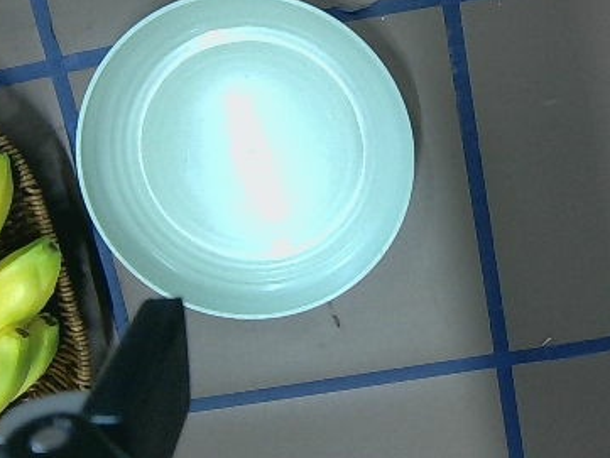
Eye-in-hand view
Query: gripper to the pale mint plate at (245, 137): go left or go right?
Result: left
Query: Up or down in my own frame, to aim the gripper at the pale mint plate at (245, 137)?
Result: down
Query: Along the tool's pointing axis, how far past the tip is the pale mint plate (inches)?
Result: 12.2 inches
